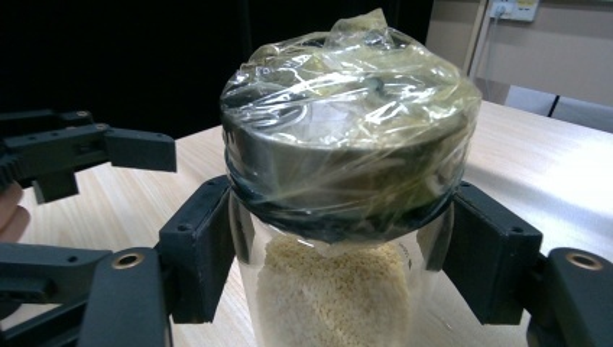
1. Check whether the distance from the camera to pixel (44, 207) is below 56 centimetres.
Yes.
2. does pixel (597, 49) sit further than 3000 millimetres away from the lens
No.
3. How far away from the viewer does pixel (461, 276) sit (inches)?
3.2 inches.
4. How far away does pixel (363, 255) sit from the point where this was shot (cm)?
5.7 centimetres.
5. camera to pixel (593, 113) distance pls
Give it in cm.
194.8 centimetres.
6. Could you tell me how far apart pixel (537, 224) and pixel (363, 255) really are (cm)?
26.0 centimetres.
